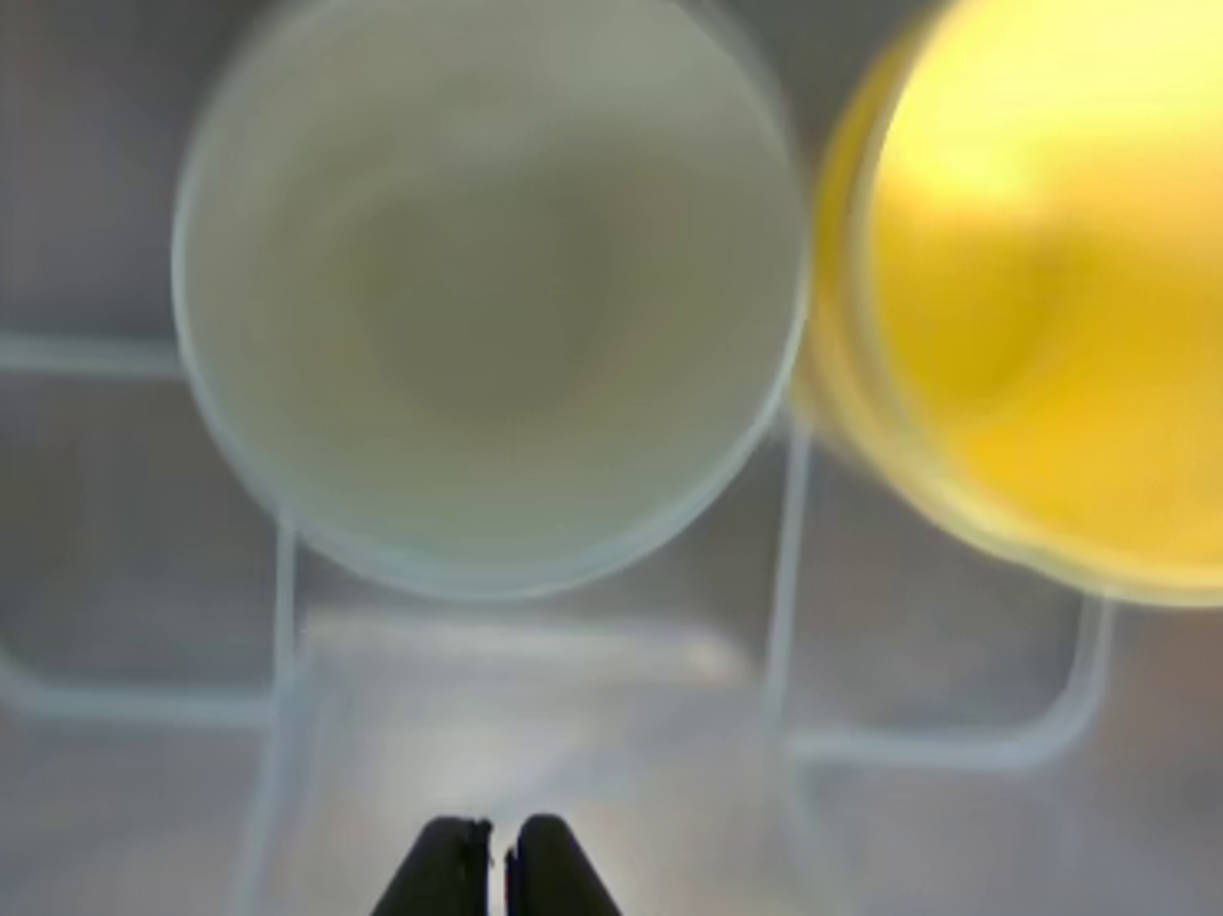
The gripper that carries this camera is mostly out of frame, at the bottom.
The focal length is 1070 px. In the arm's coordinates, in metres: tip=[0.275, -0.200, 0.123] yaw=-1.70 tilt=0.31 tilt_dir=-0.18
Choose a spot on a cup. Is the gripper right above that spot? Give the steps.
Cup: at (489, 248)
Where the gripper would land: (462, 567)
Offset right in the image ≈ 0.005 m
Offset up in the image ≈ 0.064 m
Image right, in the arm's axes = (cos(yaw), sin(yaw)) = (cos(-1.70), sin(-1.70)) = (-0.129, -0.992)
Image up, in the arm's axes = (-sin(yaw), cos(yaw)) = (0.992, -0.129)
Move = offset right * image right + offset up * image up = 0.005 * (-0.129, -0.992) + 0.064 * (0.992, -0.129) = (0.063, -0.013) m
New position = tip + move = (0.275, -0.200) + (0.063, -0.013) = (0.338, -0.213) m
Length of the move = sqrt(0.063^2 + (-0.013)^2) = 0.064 m
Lined up (within 0.02 m)? 0.064 >= 0.02, so no
